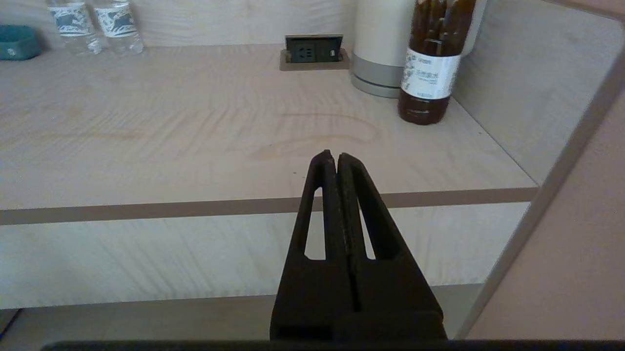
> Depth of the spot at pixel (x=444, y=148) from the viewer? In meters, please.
The camera is 0.362 m from the spot at pixel (x=444, y=148).
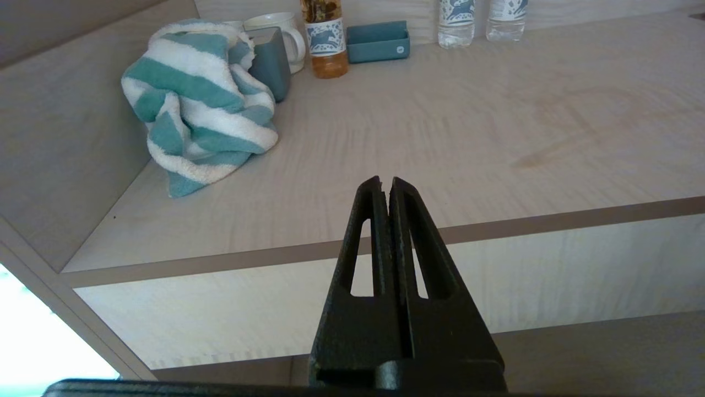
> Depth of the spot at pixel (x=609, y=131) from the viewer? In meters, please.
The camera is 0.373 m from the spot at pixel (x=609, y=131).
